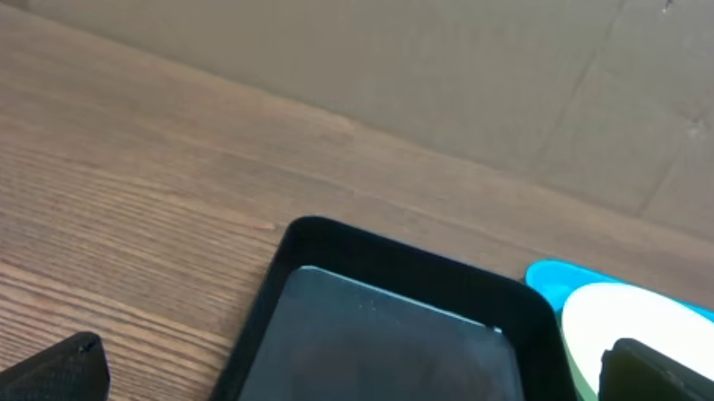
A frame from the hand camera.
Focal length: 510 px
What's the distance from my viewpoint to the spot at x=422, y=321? Roughly 14.2 inches from the viewpoint.
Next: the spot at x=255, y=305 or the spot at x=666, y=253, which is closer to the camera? The spot at x=255, y=305 is closest.
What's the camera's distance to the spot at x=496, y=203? Depth: 21.6 inches.
